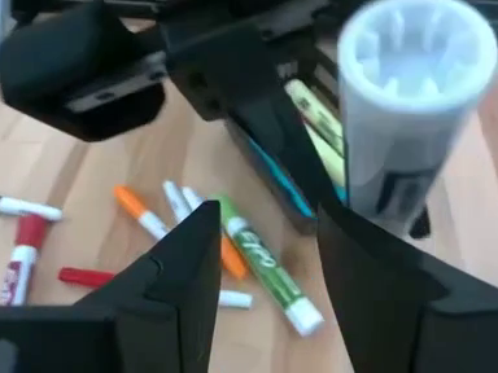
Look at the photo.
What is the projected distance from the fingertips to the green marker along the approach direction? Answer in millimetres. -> 116 mm
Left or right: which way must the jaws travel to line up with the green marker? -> Right
